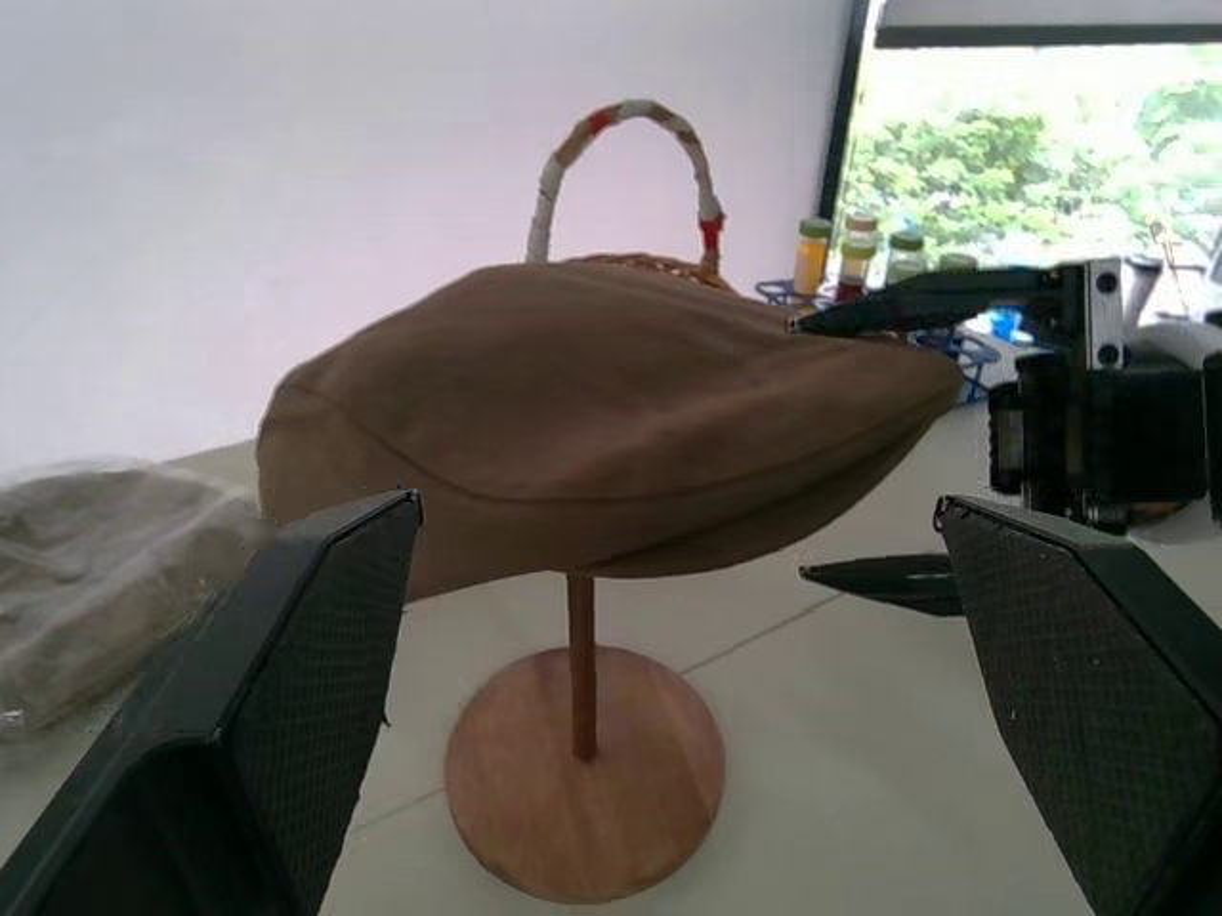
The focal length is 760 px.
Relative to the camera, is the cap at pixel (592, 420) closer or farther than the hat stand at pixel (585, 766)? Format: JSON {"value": "closer"}
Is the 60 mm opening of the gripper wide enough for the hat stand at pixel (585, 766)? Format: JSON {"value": false}
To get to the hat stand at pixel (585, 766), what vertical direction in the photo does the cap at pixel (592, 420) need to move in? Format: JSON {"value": "down"}
